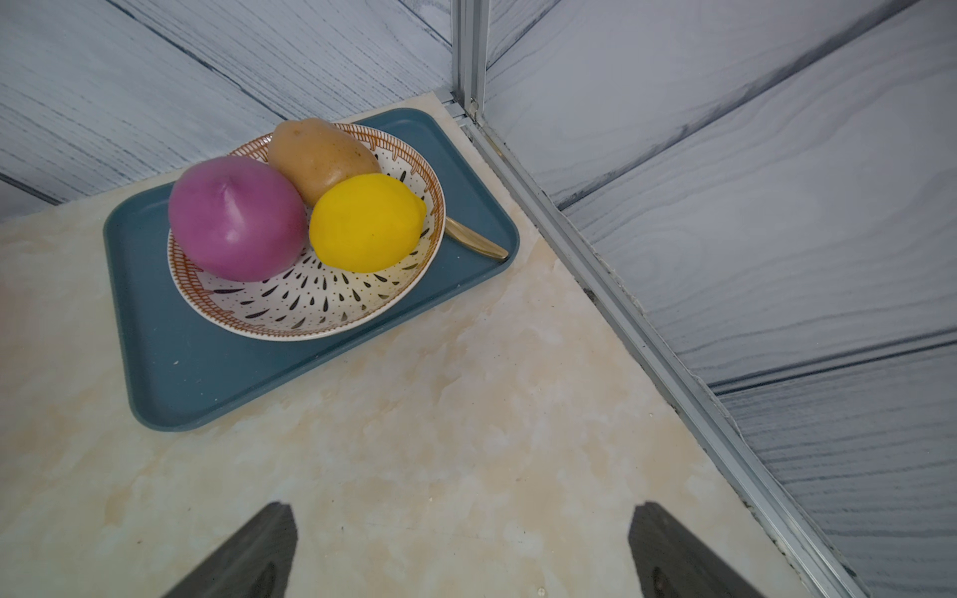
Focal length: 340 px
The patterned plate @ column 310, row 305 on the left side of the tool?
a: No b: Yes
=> b
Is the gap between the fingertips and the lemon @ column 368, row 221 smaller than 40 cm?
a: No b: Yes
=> b
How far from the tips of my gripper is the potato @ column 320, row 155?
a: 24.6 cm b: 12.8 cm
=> a
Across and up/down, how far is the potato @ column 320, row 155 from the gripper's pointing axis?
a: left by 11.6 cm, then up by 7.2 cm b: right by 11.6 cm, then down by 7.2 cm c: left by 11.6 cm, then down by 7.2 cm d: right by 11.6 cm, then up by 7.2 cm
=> a
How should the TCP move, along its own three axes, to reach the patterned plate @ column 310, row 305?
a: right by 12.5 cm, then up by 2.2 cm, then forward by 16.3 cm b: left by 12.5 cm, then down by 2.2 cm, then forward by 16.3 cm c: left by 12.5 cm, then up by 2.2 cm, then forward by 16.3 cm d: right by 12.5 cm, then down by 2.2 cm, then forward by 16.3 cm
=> b
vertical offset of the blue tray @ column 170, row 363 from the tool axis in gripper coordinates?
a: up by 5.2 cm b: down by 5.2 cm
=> b
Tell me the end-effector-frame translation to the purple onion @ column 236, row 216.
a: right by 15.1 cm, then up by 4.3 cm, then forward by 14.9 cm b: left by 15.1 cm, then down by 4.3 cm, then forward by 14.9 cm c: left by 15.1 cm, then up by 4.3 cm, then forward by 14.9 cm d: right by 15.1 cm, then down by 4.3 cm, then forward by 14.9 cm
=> c
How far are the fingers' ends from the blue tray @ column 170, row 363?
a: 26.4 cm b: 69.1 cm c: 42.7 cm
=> a
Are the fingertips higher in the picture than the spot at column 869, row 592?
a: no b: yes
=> b
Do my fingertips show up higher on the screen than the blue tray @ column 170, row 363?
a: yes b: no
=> b
